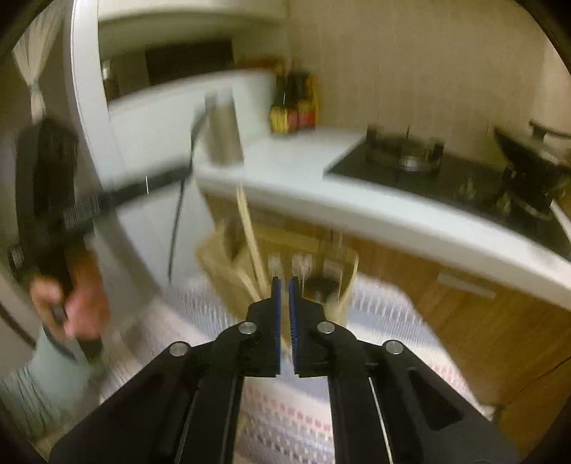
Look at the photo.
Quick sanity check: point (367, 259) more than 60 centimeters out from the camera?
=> No
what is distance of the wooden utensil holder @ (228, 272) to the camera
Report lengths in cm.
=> The wooden utensil holder @ (228, 272) appears at a camera distance of 21.8 centimeters.
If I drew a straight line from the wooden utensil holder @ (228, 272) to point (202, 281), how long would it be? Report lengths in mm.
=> The estimated distance from point (202, 281) to the wooden utensil holder @ (228, 272) is 232 millimeters.
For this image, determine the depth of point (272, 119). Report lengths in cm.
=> Along the camera's viewing axis, point (272, 119) is 70.3 centimeters out.
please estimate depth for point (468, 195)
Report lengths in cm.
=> Measured from the camera, point (468, 195) is 31.7 centimeters away.
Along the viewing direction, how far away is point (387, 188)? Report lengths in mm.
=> Point (387, 188) appears at a camera distance of 387 millimeters.
